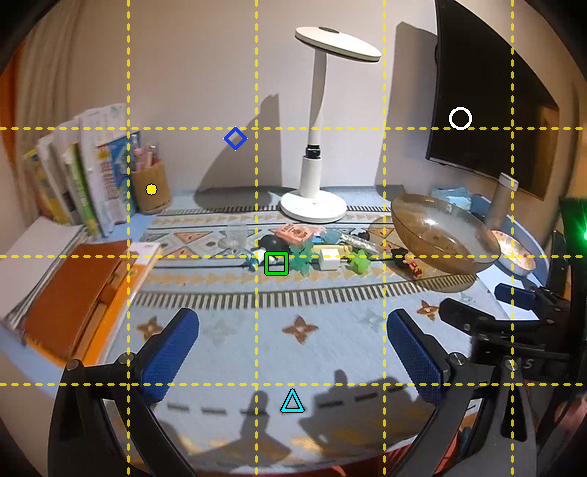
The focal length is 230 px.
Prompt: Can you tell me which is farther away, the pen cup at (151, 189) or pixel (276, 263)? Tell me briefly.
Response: The pen cup at (151, 189) is the farther one.

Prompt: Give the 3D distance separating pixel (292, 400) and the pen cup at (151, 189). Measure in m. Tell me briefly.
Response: Approximately 0.531m.

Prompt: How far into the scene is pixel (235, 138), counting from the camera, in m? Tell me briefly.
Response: Roughly 0.514m.

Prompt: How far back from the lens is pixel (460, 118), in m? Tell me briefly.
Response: It's 0.408m away.

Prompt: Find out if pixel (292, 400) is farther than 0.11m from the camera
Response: Yep.

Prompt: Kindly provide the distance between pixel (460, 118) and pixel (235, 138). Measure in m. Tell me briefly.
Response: I'd say 0.610m.

